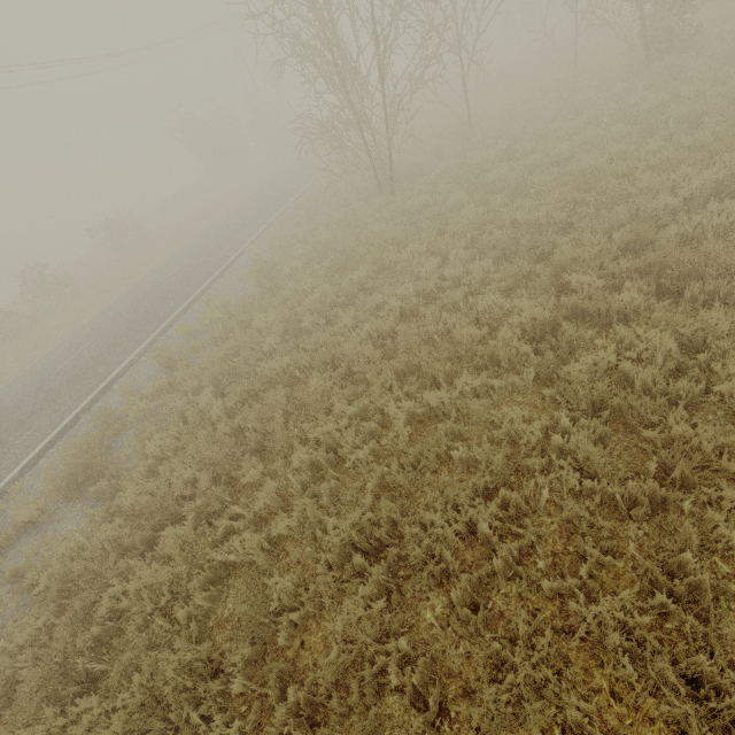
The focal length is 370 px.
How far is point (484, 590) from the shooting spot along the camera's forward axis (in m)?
3.46

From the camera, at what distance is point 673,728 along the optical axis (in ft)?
8.13

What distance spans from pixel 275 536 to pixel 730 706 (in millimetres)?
4223

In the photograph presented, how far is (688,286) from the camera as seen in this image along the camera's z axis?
15.9 feet

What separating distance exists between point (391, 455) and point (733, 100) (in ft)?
35.7

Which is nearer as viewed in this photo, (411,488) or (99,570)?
(411,488)

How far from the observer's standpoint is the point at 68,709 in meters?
3.94

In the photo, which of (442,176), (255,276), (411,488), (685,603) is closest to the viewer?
(685,603)

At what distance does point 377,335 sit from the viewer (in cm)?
709

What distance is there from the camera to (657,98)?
9.65 m

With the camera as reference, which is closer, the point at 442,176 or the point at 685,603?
the point at 685,603

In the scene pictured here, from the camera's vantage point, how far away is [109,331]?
43.5 ft

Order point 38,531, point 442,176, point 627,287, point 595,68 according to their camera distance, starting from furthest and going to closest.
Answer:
point 595,68 > point 442,176 > point 38,531 > point 627,287

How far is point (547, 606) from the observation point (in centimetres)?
321

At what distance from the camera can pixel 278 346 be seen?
24.7 ft

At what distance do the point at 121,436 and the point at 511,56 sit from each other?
34.1 meters

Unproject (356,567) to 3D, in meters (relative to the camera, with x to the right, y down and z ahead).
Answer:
(-0.12, 2.13, 3.91)

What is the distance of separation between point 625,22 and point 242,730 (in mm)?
33033

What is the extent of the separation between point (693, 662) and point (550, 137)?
1253 centimetres

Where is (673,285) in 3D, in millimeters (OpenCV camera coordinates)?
(4252, -1141, 5105)

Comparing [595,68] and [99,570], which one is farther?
[595,68]

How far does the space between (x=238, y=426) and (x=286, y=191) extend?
18.5 meters

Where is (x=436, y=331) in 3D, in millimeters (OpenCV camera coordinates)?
(1238, -644, 6547)
